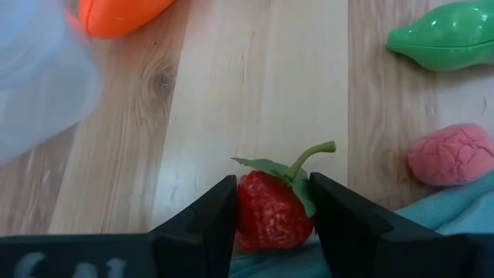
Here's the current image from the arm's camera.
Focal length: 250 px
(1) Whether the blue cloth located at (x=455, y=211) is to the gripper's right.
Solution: yep
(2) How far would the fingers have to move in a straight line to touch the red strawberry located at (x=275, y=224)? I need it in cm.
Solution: I estimate 2.4 cm.
